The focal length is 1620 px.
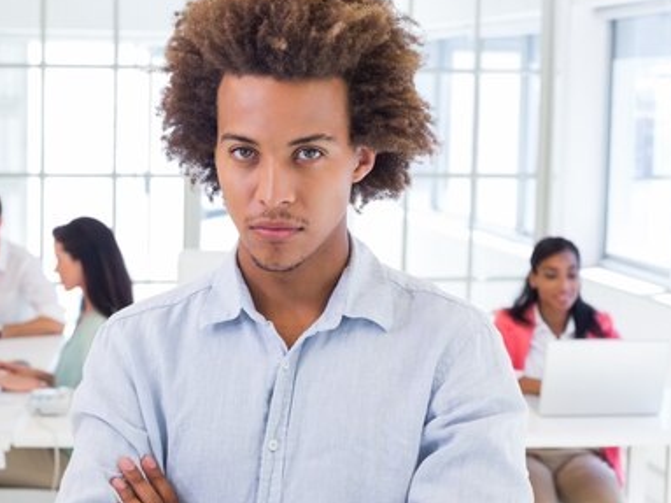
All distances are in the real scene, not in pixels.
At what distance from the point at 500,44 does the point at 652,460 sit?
1831 millimetres

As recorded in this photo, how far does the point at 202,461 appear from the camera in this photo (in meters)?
1.57

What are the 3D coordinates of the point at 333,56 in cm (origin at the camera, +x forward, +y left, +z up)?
(154, 0, 18)

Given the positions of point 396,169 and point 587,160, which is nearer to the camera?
point 396,169

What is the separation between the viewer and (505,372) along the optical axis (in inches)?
63.3

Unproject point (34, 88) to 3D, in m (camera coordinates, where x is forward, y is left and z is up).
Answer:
(6.17, 1.15, 0.62)

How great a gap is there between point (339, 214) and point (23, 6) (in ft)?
15.7

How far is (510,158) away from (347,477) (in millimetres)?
5019

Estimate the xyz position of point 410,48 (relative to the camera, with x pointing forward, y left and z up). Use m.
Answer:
(1.63, -0.08, 0.20)

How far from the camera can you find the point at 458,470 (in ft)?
5.10

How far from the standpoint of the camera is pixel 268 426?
5.11 ft

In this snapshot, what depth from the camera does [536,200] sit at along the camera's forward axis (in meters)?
6.48

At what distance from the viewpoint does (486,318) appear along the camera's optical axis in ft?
5.35

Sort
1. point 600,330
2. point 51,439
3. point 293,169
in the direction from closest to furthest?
point 293,169 → point 51,439 → point 600,330

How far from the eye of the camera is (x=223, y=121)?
5.17ft

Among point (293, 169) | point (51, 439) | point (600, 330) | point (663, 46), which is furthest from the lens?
point (663, 46)

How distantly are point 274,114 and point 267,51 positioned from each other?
0.20 ft

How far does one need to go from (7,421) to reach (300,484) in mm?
2620

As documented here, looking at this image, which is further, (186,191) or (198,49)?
(186,191)

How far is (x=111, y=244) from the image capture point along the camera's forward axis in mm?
4599

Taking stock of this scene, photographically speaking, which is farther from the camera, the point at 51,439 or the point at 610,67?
the point at 610,67

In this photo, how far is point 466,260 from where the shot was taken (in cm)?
649

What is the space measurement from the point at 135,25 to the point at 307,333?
187 inches
